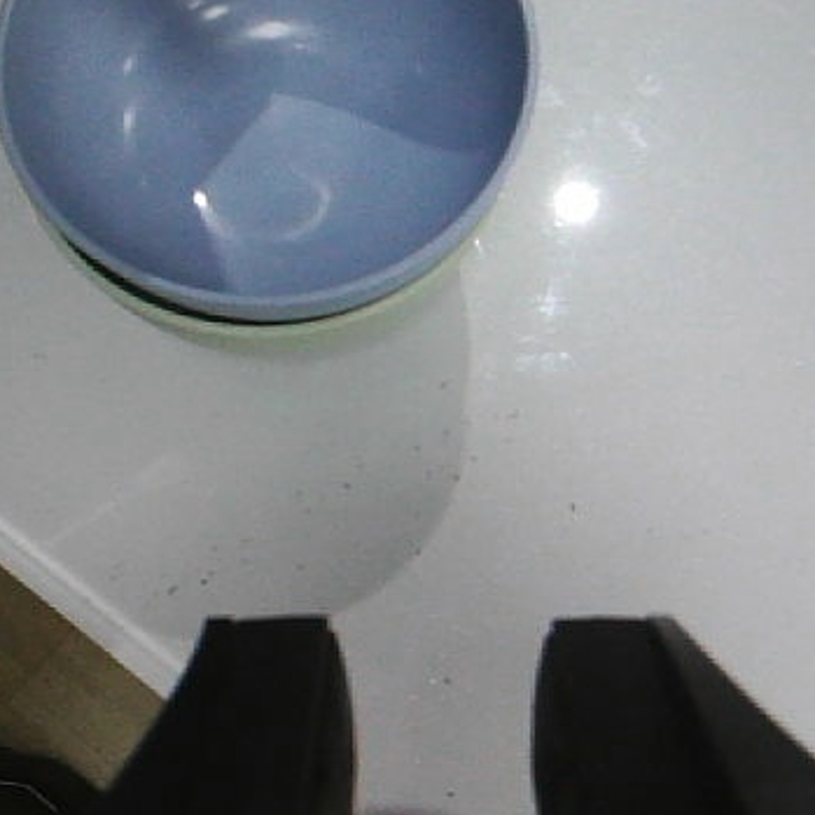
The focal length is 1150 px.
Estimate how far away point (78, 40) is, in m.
0.320
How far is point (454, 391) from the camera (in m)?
0.348
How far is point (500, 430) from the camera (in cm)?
34.3
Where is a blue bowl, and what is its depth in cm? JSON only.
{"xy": [269, 134], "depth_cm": 35.8}
